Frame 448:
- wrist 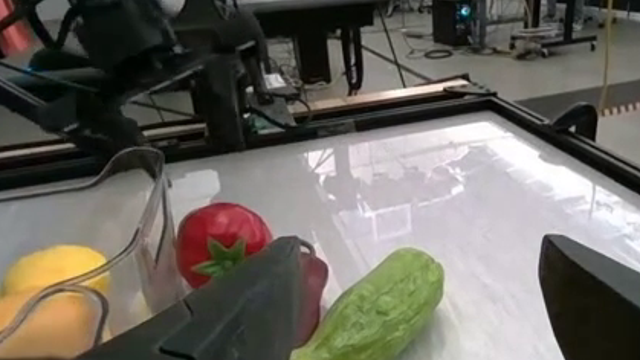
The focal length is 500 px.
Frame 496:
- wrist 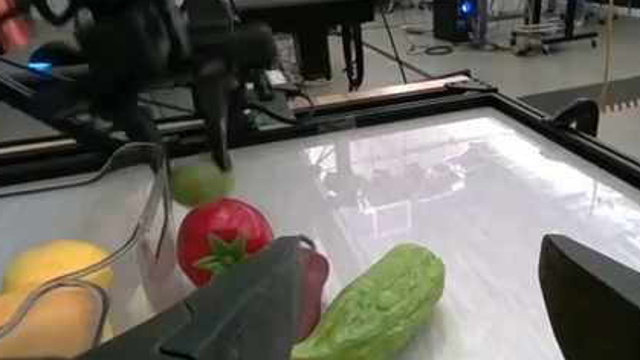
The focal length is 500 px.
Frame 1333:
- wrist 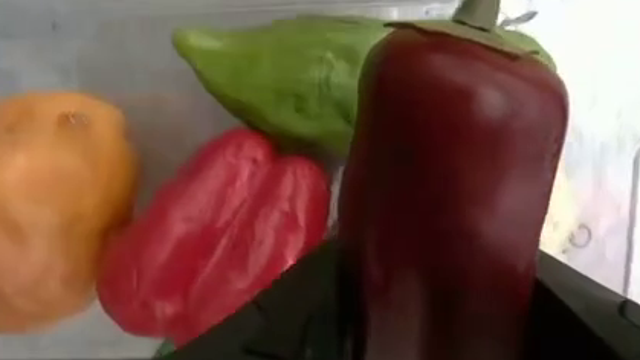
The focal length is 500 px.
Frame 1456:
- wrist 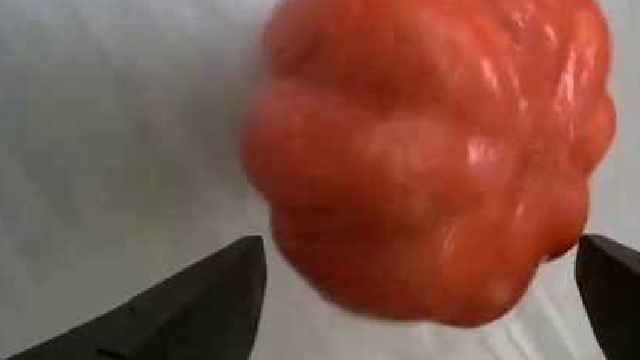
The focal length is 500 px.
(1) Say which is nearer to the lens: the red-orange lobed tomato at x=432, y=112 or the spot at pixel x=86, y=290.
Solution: red-orange lobed tomato at x=432, y=112
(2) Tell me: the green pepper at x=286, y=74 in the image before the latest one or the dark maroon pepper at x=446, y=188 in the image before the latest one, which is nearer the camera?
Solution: dark maroon pepper
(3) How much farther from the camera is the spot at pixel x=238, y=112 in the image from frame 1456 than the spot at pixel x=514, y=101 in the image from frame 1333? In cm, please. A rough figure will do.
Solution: 6
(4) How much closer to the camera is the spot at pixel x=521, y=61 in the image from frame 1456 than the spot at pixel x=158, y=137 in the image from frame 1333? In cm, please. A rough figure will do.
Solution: 11
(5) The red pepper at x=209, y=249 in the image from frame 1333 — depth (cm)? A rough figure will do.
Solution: 16
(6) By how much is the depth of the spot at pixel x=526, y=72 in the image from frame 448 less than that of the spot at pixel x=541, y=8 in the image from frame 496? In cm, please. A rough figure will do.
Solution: 74
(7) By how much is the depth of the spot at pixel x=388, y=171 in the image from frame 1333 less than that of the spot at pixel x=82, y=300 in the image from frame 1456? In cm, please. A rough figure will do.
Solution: 5
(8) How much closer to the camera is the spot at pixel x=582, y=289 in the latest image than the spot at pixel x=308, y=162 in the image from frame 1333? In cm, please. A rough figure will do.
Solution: 7
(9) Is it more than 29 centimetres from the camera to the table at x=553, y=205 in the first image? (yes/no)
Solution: Yes
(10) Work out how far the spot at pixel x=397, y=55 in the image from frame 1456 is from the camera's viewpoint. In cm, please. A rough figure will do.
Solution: 7
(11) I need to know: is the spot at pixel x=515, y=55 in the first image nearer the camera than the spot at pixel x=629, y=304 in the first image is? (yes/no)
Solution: No
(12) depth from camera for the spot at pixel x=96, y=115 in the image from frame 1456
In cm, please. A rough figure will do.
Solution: 12
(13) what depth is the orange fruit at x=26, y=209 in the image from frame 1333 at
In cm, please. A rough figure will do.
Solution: 16
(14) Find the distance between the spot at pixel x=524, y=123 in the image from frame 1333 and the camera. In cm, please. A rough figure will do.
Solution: 7
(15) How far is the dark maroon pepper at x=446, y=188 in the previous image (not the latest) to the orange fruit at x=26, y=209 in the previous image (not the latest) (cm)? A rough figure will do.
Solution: 13
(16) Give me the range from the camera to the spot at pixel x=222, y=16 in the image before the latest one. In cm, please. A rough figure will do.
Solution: 17
